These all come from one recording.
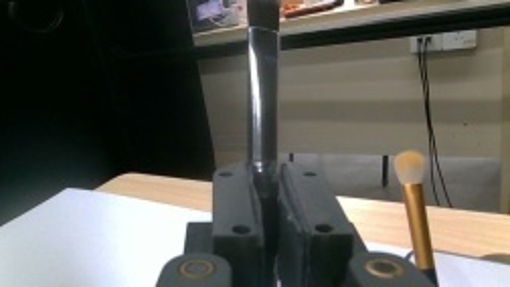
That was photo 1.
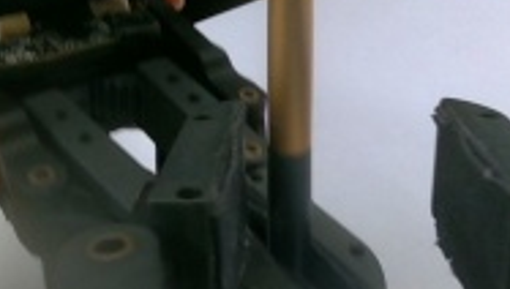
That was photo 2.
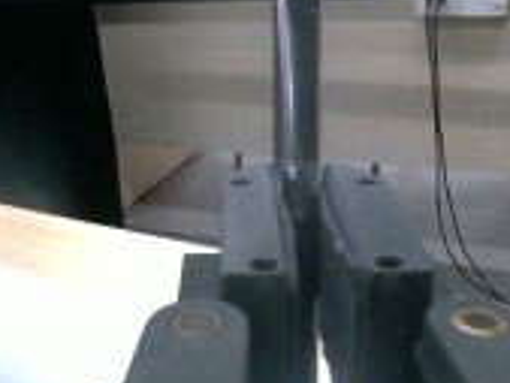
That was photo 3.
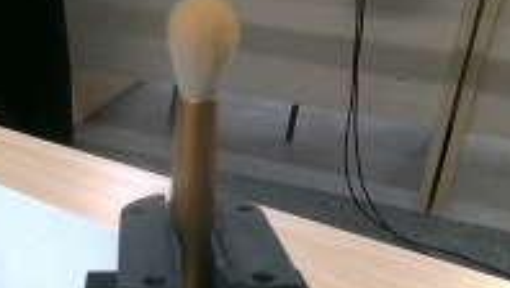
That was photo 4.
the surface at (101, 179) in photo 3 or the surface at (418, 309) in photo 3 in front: surface at (418, 309) in photo 3
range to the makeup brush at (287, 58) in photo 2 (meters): 0.08
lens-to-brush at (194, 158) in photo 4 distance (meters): 0.09
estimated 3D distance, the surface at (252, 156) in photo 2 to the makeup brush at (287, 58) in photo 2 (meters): 0.06
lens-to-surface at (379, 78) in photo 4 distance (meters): 1.45
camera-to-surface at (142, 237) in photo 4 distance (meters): 0.09
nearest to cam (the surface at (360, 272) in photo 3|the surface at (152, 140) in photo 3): surface at (360, 272) in photo 3
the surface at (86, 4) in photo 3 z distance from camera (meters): 1.23
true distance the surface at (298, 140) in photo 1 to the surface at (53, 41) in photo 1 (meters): 0.95
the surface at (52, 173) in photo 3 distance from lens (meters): 1.52
